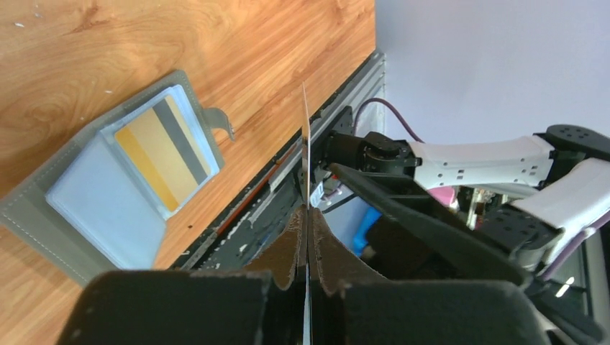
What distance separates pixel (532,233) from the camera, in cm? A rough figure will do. 29 cm
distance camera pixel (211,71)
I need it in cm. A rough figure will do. 28 cm
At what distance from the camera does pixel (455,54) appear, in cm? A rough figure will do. 62 cm
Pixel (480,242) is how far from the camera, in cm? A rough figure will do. 18 cm
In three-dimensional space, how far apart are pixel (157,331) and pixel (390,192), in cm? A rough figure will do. 20 cm
